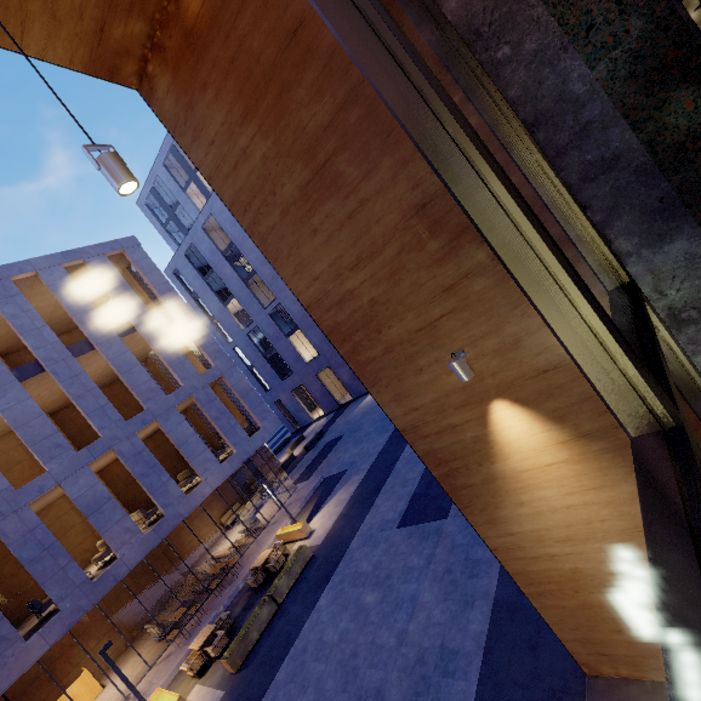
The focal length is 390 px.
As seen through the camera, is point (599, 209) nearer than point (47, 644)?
Yes

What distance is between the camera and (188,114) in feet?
14.7

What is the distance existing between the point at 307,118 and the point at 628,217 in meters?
3.02

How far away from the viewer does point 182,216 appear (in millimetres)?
37654

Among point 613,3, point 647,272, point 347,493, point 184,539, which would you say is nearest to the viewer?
point 613,3

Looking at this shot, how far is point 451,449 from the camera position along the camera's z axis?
15.8 feet

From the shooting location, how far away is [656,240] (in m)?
2.99

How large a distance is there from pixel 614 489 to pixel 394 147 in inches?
160

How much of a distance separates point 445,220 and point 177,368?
1753 cm

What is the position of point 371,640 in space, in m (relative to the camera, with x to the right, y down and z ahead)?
(0.47, 6.61, 9.05)

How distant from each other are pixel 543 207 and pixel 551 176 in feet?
0.84

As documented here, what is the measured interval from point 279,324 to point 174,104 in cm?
3146

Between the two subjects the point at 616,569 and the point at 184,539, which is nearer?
the point at 616,569

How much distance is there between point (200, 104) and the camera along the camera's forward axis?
434 cm

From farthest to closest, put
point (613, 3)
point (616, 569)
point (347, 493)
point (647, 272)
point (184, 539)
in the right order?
point (184, 539) → point (347, 493) → point (616, 569) → point (647, 272) → point (613, 3)

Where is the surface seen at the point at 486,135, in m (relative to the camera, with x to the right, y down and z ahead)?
(1.13, -1.79, 3.20)

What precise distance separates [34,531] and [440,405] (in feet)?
49.3

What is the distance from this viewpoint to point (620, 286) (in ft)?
10.4

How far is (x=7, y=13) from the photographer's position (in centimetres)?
349

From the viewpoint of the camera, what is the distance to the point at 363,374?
495 centimetres

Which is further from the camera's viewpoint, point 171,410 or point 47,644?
point 171,410

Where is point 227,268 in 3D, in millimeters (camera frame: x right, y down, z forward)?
(-10903, -7280, 33921)

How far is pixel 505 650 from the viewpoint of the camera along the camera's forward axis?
686 cm
